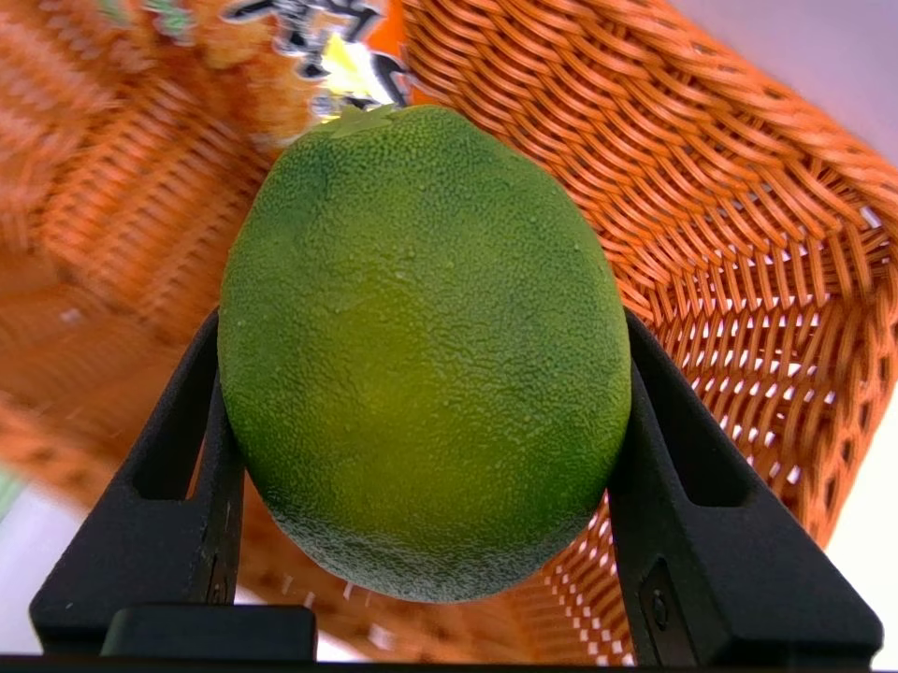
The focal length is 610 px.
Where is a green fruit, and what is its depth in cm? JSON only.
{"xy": [426, 361], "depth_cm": 7.9}
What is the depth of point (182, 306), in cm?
22.3
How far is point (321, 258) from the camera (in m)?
0.082
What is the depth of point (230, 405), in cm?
9.4
